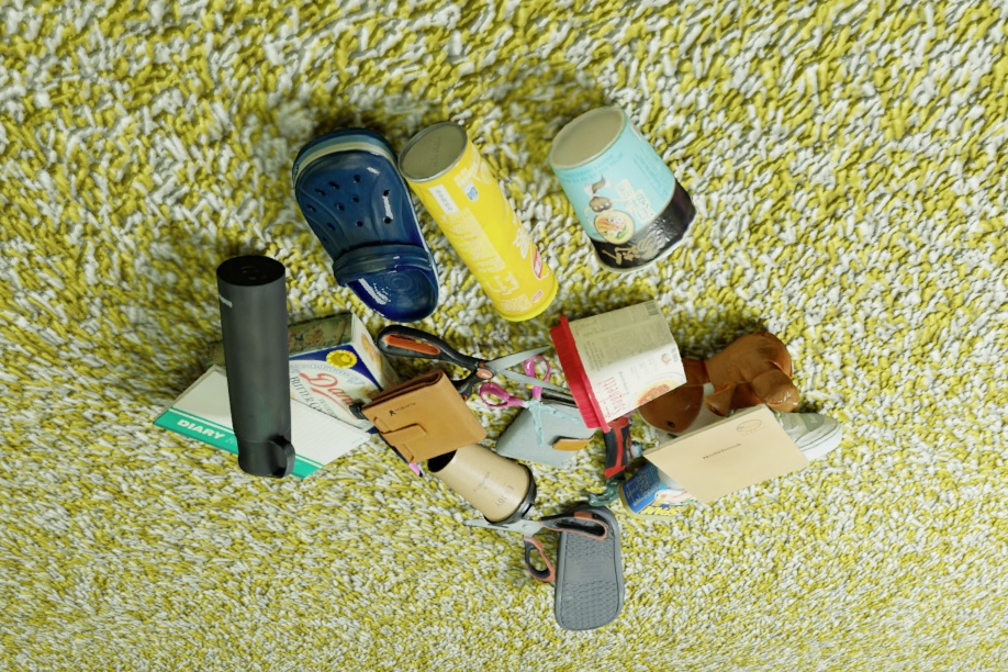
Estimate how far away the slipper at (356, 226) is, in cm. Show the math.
Opposite edges: (331, 132), (402, 322)
Actual size across the view ≈ 19.5 cm
Size in pixels = √((402 − 331)² + (322 − 132)²) = 203 px
Focal length ≈ 1010 px
Depth = focal length × actual size / size in pixels = 1010 × 19.5 / 203 = 97.0 cm
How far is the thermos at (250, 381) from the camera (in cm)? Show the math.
Opposite edges: (249, 255), (267, 477)
Actual size across the view ≈ 23.5 cm
Size in pixels = √((267 − 249)² + (477 − 255)²) = 223 px
Depth = focal length × actual size / size in pixels = 1010 × 23.5 / 223 = 106.4 cm
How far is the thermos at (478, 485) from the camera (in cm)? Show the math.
Opposite edges: (448, 452), (524, 517)
Actual size across the view ≈ 13.1 cm
Size in pixels = √((524 − 448)² + (517 − 452)²) = 100 px
Depth = focal length × actual size / size in pixels = 1010 × 13.1 / 100 = 132.3 cm
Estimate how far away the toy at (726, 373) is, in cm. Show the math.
Opposite edges: (639, 409), (792, 378)
Actual size across the view ≈ 18.3 cm
Size in pixels = √((792 − 639)² + (409 − 378)²) = 156 px
Depth = focal length × actual size / size in pixels = 1010 × 18.3 / 156 = 118.5 cm
